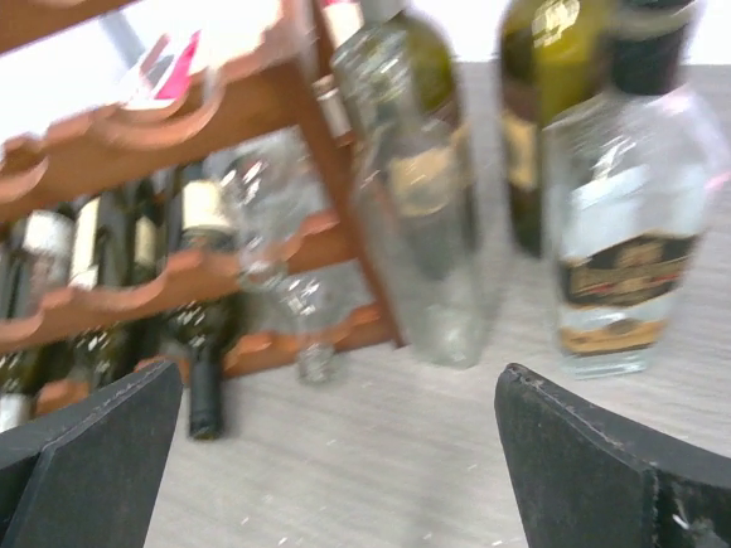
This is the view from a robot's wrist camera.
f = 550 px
From the camera's view, which way should the gripper move to get away from the scalloped rail at pixel (x=195, y=277): left or right? right
To tow the wine bottle at pixel (x=207, y=321) further from the centre of the photo, which side of it should the rope be tied to, right or left? left
Mirror this picture across its vertical midline: is the scalloped rail at pixel (x=195, y=277) now right or left of centre? right
